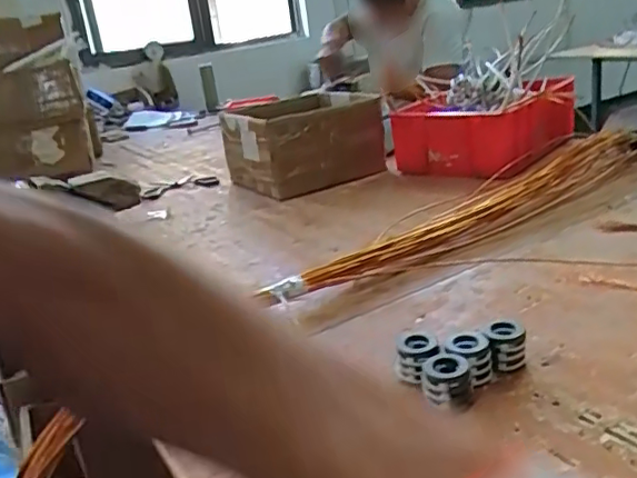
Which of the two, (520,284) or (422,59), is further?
(422,59)

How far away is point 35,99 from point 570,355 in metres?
2.097

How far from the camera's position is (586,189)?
1.248m

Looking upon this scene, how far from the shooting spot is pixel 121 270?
0.234 m

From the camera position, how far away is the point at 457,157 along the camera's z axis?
1479mm

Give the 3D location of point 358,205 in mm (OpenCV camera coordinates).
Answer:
(92, -78, 1440)

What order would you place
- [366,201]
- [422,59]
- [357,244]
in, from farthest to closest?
[422,59]
[366,201]
[357,244]

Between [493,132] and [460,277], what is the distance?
0.626m

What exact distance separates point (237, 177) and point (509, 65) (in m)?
0.863

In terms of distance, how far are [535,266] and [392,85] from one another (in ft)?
5.316

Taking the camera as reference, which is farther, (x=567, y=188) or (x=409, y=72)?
(x=409, y=72)

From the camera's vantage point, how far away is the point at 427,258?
3.375 feet

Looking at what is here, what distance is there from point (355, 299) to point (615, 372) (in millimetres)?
376

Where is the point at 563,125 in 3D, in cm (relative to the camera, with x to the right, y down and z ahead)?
(62.5, -29.1, 160.8)

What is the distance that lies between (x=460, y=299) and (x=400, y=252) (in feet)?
0.549

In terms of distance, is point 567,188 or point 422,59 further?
point 422,59

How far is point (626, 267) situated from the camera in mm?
853

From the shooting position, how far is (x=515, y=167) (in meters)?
1.437

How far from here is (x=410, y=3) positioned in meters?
2.595

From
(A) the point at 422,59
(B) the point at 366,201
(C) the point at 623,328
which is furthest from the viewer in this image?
(A) the point at 422,59

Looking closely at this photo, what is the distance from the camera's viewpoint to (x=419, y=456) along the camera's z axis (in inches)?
7.68

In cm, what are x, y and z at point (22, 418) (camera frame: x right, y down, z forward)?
(-60.0, 36.5, 127.7)

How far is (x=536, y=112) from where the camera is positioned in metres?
1.486
